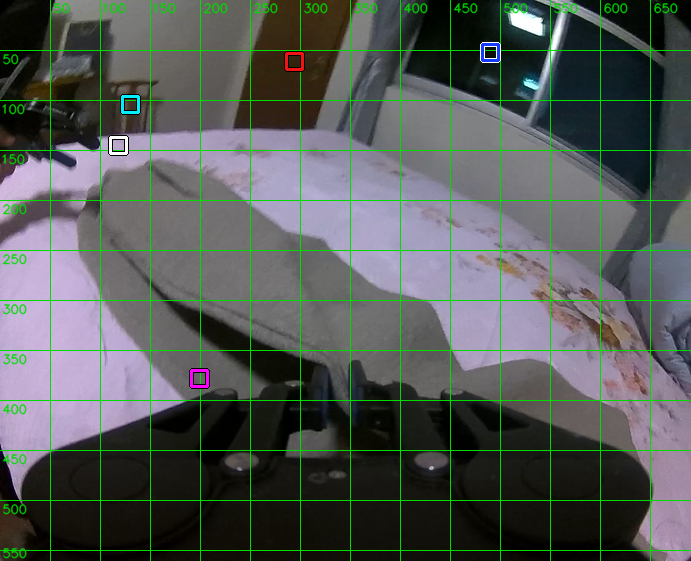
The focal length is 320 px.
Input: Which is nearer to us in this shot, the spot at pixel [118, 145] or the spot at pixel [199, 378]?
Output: spot at pixel [199, 378]
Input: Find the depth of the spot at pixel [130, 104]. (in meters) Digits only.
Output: 1.49
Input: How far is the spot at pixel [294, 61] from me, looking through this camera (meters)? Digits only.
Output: 1.84
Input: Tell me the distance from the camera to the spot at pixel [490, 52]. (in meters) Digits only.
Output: 1.29
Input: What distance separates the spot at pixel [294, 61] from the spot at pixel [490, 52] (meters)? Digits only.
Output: 1.33
